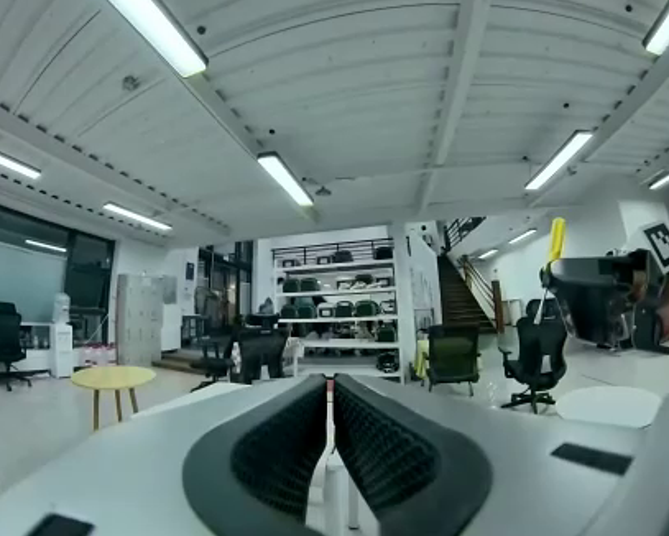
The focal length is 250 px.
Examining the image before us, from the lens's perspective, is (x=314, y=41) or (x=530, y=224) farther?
(x=530, y=224)

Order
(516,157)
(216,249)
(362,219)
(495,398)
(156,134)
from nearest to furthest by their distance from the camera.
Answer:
(156,134) → (495,398) → (516,157) → (362,219) → (216,249)

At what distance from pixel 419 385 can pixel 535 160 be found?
3.562 metres

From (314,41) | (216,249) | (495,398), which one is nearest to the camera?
(314,41)

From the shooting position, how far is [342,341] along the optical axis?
4.222 meters

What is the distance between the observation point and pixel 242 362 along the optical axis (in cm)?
229.7

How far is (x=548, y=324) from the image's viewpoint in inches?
67.71

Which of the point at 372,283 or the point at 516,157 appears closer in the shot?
the point at 516,157

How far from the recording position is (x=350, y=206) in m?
4.325

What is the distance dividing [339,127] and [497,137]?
1.819m

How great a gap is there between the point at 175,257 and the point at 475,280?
6795 millimetres

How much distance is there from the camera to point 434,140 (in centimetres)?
247.5

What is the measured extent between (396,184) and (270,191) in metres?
1.920

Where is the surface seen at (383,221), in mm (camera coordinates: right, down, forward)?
(896, -843, 4387)

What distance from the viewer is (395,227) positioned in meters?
4.296

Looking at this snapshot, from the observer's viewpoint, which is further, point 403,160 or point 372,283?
point 372,283

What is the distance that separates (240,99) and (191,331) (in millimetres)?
5167

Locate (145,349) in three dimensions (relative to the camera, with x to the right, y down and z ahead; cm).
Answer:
(-380.5, 170.8, 418.9)

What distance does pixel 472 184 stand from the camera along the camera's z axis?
137.60 inches

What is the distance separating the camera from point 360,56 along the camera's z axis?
4.805ft

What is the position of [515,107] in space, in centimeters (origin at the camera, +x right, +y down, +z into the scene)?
(178.5, -153.4, 184.2)

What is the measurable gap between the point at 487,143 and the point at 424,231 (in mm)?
3107

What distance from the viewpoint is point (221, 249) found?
534.1 cm
